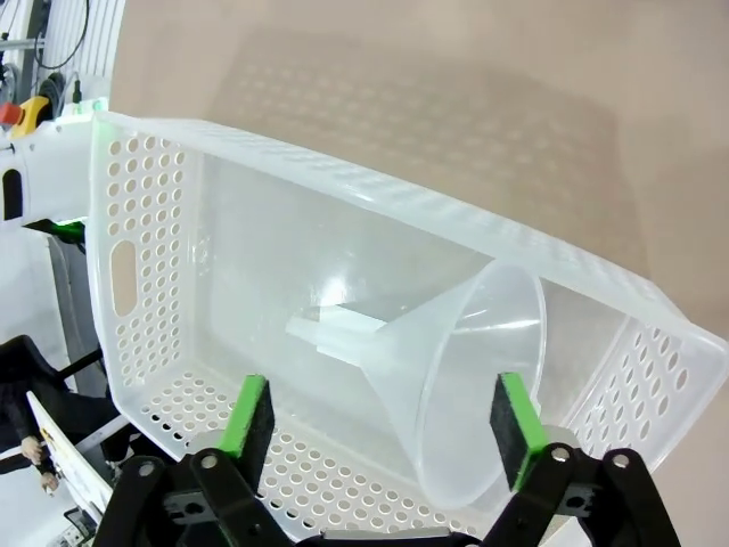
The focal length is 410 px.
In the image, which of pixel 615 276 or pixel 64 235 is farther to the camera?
pixel 64 235

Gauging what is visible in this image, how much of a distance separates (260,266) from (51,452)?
5.878 ft

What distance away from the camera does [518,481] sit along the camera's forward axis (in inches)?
3.94

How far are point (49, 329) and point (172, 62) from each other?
2.96 meters

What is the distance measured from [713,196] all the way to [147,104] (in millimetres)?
340

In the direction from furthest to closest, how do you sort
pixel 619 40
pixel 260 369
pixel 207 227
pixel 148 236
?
pixel 260 369 → pixel 207 227 → pixel 148 236 → pixel 619 40

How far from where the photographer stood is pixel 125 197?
0.20m

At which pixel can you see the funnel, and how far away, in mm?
[480,376], 192 mm

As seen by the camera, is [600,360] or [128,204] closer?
[600,360]

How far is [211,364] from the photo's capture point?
30.5 cm

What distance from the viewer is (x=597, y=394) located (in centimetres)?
17.9

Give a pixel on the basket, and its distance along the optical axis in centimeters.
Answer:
[148, 228], 22.7 centimeters

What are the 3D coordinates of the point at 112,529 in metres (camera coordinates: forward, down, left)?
(0.065, 0.053, 0.054)

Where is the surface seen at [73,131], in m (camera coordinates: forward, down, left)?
(0.401, -0.183, 0.364)

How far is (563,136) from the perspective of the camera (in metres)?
0.15

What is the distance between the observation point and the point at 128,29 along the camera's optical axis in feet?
0.78

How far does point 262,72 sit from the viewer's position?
0.20m

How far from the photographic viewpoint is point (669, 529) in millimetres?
61

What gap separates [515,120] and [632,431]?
137mm
